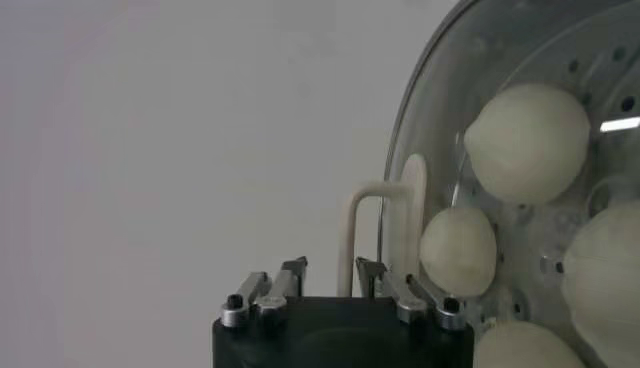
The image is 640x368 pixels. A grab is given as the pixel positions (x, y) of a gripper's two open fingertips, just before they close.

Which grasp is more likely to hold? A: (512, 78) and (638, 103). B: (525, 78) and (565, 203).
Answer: B

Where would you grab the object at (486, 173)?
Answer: [[513, 85], [552, 213]]

